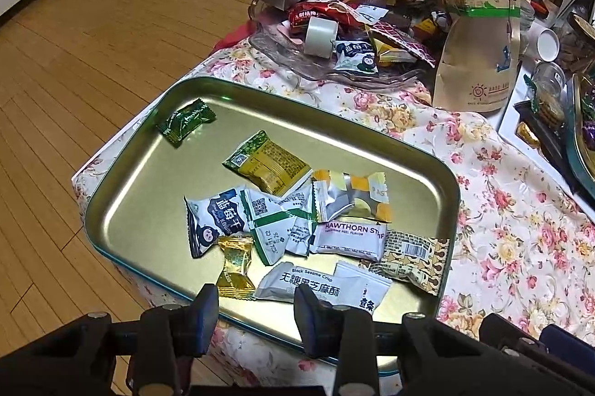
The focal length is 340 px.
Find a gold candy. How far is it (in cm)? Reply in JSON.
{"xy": [236, 267], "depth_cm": 25.9}
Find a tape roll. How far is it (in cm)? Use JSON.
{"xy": [318, 35], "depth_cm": 32.8}
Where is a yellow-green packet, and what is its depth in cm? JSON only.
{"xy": [268, 164], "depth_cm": 30.0}
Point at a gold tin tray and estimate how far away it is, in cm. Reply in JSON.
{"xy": [145, 171], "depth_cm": 31.6}
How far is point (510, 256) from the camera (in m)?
0.269
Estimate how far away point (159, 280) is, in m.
0.272
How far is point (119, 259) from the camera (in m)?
0.280
